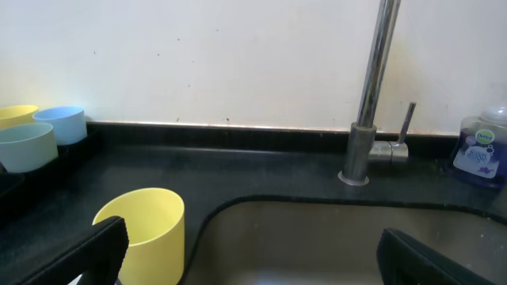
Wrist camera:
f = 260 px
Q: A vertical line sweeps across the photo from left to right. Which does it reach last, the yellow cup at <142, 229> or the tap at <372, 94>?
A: the tap
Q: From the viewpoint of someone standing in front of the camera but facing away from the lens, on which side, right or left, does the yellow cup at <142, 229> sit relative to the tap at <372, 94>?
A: left
